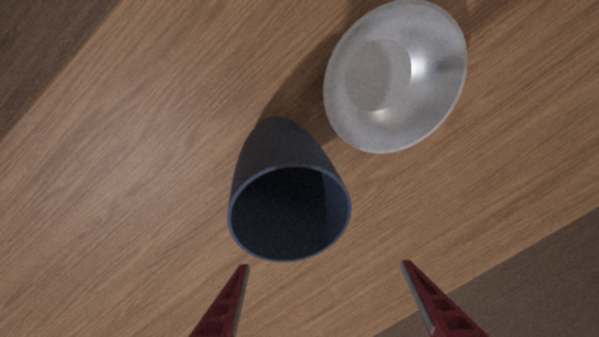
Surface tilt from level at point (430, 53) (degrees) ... 46°
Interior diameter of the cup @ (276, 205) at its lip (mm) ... 74 millimeters
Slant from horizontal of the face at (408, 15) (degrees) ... 60°
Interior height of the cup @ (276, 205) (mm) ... 112 millimeters
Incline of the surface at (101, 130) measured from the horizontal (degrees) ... 0°
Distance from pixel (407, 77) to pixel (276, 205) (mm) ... 168 millimeters
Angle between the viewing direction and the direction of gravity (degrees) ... 31°
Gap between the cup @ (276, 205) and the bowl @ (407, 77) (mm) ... 18 millimeters
